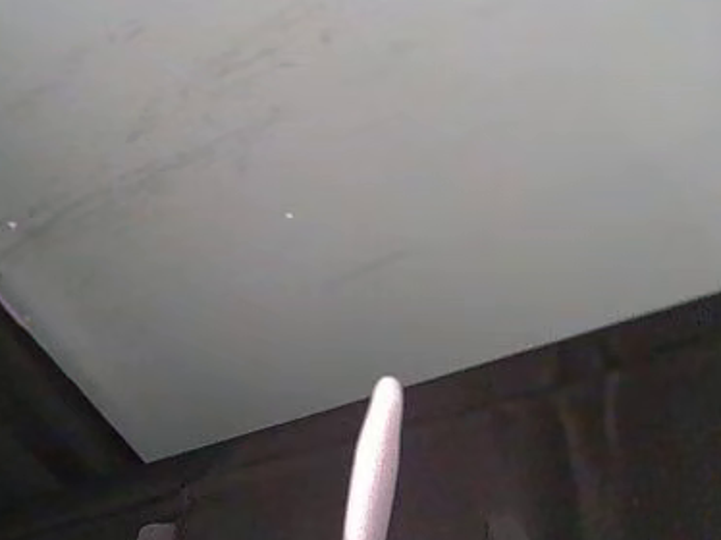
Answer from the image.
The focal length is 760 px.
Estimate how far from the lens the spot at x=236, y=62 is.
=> roughly 720mm
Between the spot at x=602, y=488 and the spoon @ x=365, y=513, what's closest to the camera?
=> the spoon @ x=365, y=513
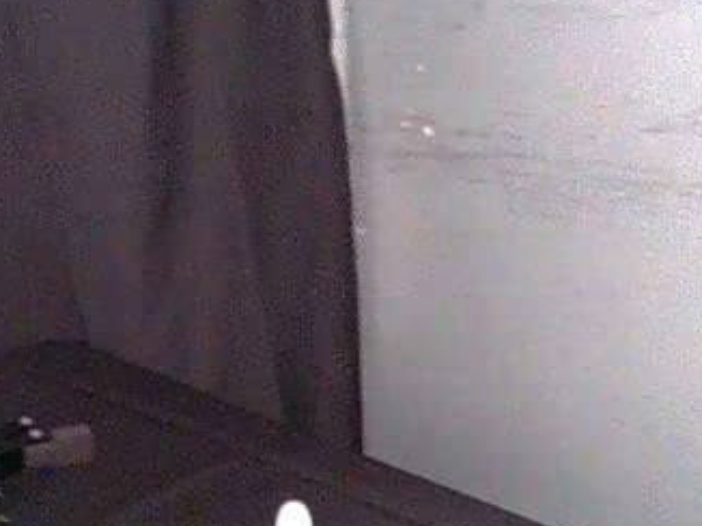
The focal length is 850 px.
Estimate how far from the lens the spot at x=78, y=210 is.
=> roughly 840mm
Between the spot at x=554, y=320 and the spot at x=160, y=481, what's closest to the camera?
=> the spot at x=160, y=481
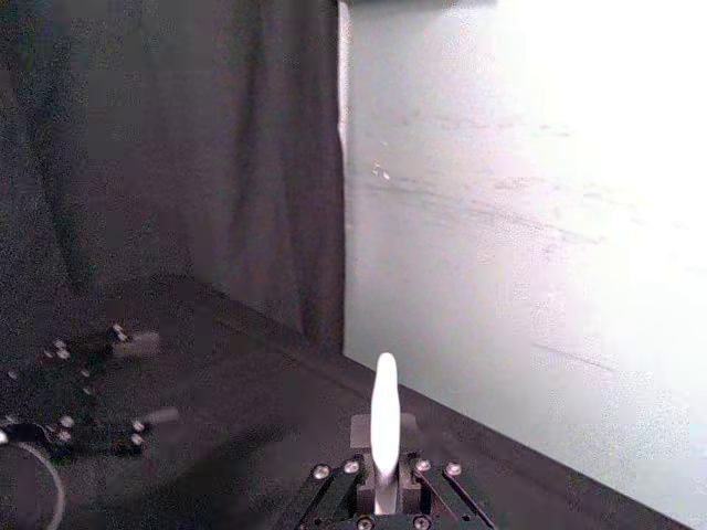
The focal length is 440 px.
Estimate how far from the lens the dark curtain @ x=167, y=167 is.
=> roughly 743mm
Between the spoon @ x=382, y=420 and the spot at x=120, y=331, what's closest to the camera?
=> the spoon @ x=382, y=420
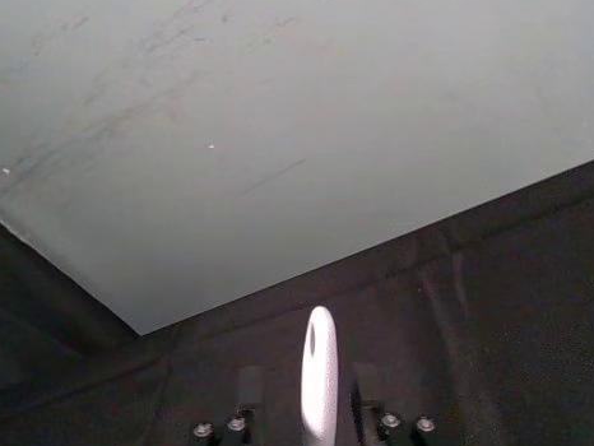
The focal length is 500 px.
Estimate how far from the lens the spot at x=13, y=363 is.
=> roughly 883mm
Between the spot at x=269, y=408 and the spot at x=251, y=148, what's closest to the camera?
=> the spot at x=269, y=408
